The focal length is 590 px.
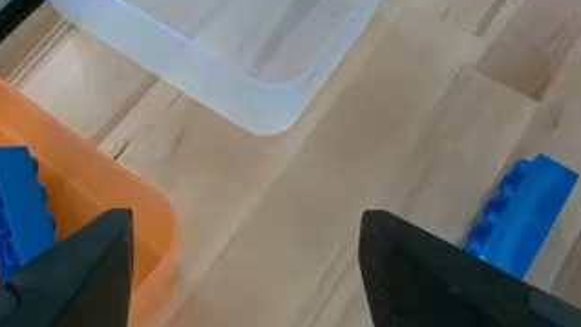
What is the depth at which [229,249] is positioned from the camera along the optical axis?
29.6 cm

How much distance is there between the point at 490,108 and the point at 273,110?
0.127m

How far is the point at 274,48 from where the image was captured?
0.343 metres

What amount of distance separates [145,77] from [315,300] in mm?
153

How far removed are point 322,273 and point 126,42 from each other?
0.518 ft

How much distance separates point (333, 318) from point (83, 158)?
139mm

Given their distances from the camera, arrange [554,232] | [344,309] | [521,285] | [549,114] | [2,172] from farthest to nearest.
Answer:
[549,114]
[554,232]
[344,309]
[2,172]
[521,285]

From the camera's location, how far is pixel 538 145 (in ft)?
1.081

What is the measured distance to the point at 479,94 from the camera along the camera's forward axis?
340mm

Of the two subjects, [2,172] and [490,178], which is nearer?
[2,172]

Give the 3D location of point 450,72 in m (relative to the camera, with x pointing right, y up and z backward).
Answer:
(0.088, 0.051, -0.345)

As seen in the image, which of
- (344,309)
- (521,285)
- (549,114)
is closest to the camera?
(521,285)

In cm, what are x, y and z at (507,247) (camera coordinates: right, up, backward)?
(9.2, -3.6, -27.2)

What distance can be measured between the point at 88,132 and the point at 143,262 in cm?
8.4

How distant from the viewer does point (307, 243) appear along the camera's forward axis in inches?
11.84

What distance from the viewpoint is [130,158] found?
1.019 ft

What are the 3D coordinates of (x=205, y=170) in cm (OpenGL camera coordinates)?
(-4.6, -0.4, -31.1)

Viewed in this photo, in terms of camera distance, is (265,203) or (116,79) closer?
(265,203)

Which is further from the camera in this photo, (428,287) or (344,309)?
(344,309)

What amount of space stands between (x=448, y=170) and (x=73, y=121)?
0.665ft

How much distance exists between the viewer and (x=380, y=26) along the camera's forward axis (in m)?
0.354

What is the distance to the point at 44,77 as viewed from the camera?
1.068 ft

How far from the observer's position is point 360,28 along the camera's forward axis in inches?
12.55
